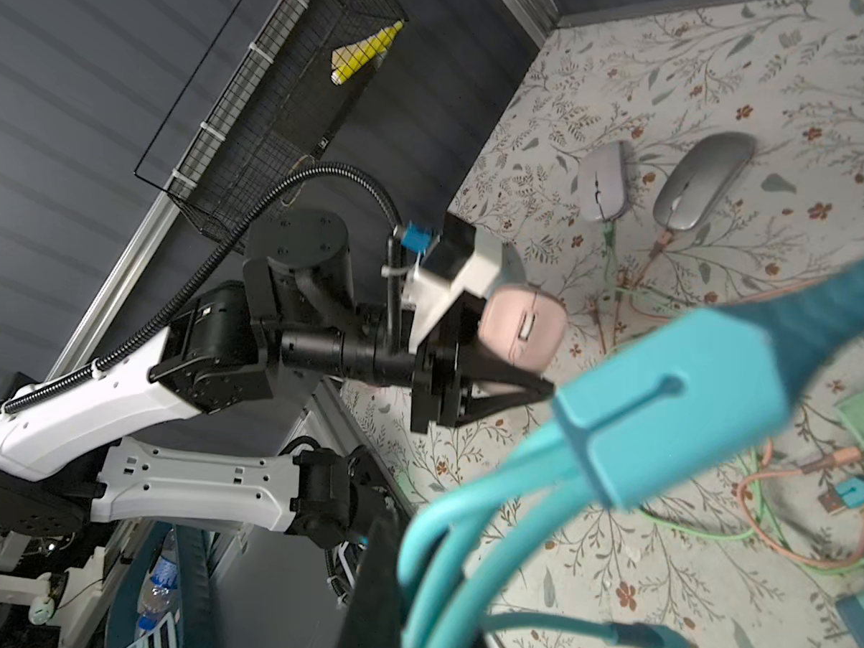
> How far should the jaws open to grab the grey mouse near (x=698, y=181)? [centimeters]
~5.5 cm
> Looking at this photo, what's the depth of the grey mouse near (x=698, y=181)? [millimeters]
~494 mm
